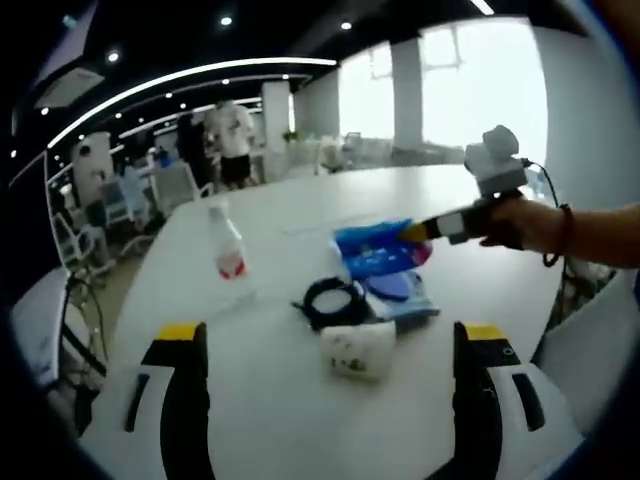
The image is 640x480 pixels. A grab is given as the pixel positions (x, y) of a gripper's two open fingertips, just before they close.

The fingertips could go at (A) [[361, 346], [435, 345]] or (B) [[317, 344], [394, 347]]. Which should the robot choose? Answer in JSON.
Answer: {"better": "B", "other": "finger_hits_object"}

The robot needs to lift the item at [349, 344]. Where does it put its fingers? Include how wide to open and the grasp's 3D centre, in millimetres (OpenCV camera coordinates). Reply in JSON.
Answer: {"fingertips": [[346, 382], [367, 323]], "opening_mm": 88, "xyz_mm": [34, 132, 214]}

